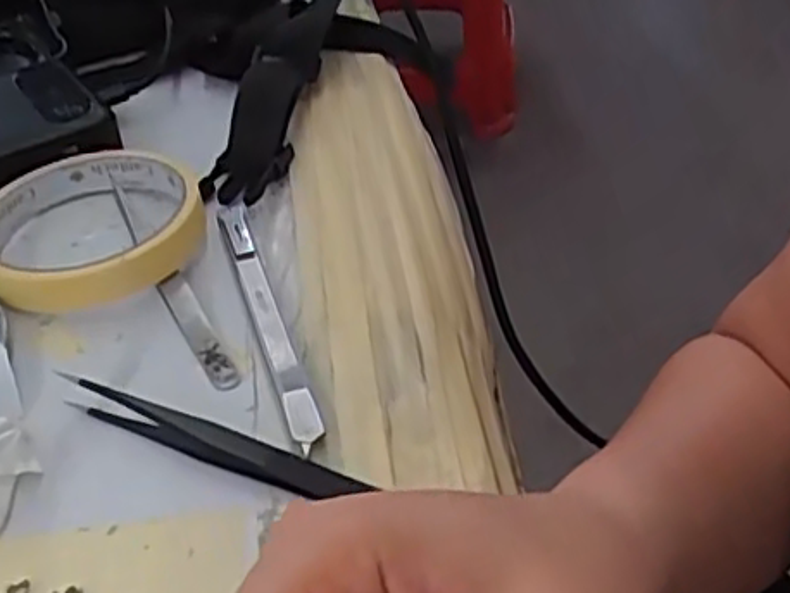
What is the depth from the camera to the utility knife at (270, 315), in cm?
34.8
